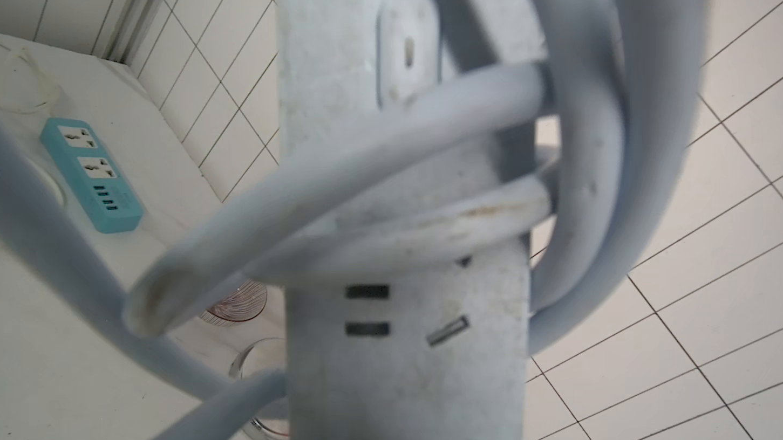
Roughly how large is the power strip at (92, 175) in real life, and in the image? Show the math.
True span ~ 16.6 cm
Endpoints: (56, 117), (127, 230)
Span in pixels = sqrt((127 - 56)**2 + (230 - 117)**2) = 133 px
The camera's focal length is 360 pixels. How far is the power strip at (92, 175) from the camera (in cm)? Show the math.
Depth = focal length * true span / span in pixels = 360 * 16.6 / 133 = 44.9 cm
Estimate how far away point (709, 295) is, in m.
0.411
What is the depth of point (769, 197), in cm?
37.8
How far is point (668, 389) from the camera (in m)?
0.442
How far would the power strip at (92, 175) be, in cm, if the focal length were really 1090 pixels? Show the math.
Depth = focal length * true span / span in pixels = 1090 * 16.6 / 133 = 136.0 cm
